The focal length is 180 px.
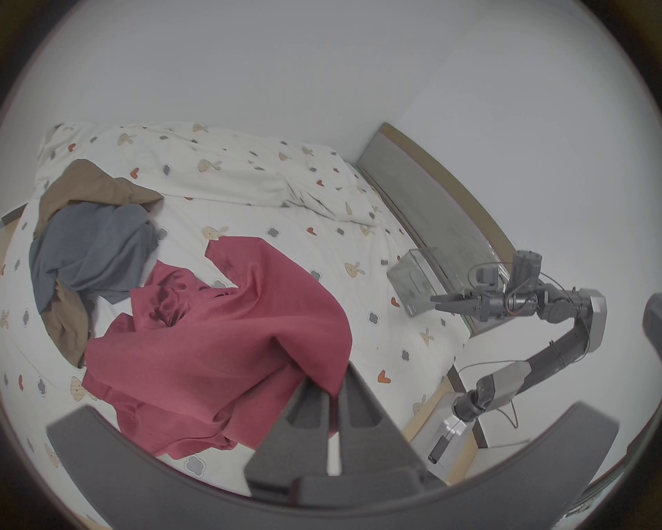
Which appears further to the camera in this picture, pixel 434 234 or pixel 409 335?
pixel 434 234

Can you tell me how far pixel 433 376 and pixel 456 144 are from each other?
49.81 inches

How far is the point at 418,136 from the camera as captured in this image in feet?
3.33

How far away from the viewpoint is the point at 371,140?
1.17 meters

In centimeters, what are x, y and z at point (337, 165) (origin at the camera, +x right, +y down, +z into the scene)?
(3.8, -58.2, 95.8)

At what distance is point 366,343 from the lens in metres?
0.48

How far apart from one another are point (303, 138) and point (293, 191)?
1.950 feet

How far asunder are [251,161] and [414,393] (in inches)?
38.82

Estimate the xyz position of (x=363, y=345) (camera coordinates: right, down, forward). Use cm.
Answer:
(9.3, 22.4, 47.6)

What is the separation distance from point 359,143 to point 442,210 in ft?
2.57

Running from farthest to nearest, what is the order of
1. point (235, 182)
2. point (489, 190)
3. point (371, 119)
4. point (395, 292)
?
point (371, 119), point (489, 190), point (395, 292), point (235, 182)

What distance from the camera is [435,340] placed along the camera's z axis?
2.055ft

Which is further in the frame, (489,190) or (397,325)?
(489,190)

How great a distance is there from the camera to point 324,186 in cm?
77.7

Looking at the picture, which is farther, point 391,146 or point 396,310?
point 391,146

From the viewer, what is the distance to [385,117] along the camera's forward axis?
1.04 meters

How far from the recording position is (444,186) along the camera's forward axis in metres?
0.86

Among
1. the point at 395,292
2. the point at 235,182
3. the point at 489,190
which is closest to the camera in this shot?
the point at 235,182

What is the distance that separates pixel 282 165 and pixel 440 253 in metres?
0.86

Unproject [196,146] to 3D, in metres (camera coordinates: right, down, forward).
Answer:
(-0.529, -0.469, 0.513)

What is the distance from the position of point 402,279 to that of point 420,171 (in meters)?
0.74

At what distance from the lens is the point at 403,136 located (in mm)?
1020

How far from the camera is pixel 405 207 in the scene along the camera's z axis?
1.07 m
